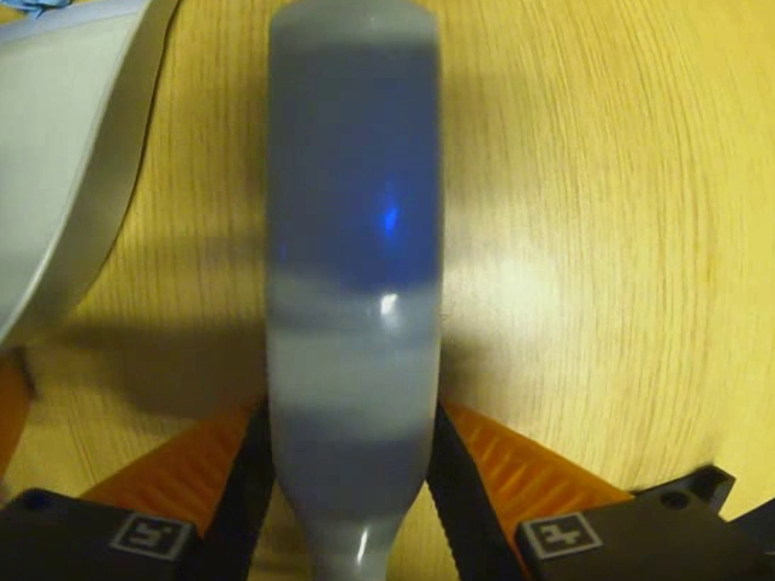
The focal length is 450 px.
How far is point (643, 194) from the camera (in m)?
0.12
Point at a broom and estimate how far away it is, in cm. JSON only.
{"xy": [354, 226], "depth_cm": 9.7}
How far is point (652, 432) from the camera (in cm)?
13.2
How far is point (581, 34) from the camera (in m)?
0.12
